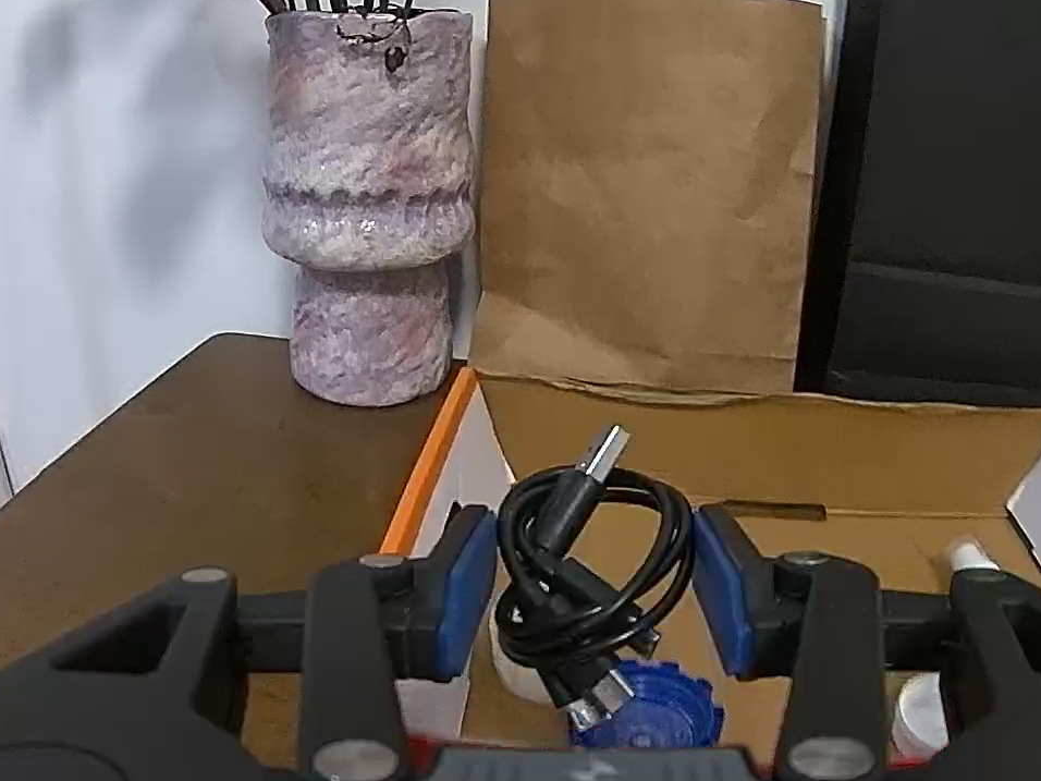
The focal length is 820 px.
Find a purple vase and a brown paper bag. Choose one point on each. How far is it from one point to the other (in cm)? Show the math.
Purple vase: pixel (368, 169), depth ≈ 44.1 cm
Brown paper bag: pixel (646, 120), depth ≈ 48.0 cm
Offset in the image plane ≈ 16.2 cm
Depth offset = 48.0 - 44.1 = 3.9 cm
Distance = sqrt(offset in the image plane^2 + depth offset^2) = sqrt(16.2^2 + 3.9^2) = 16.7 cm
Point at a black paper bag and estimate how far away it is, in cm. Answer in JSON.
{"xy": [1033, 145], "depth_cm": 40.7}
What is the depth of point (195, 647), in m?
0.076
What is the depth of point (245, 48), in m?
0.554
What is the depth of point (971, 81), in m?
0.402
